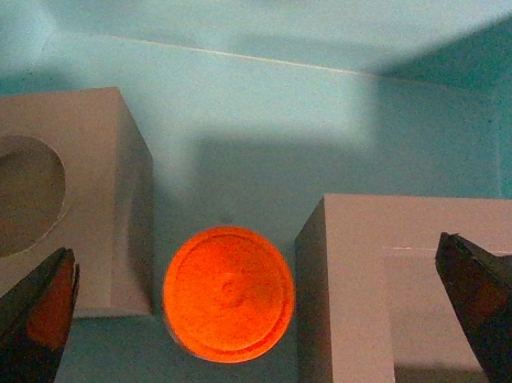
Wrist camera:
Q: 3 cm of clearance, enough for the orange cylinder?
A: No.
Q: Along the viewing direction, how far away is the orange cylinder? Use cm.
A: 15.9
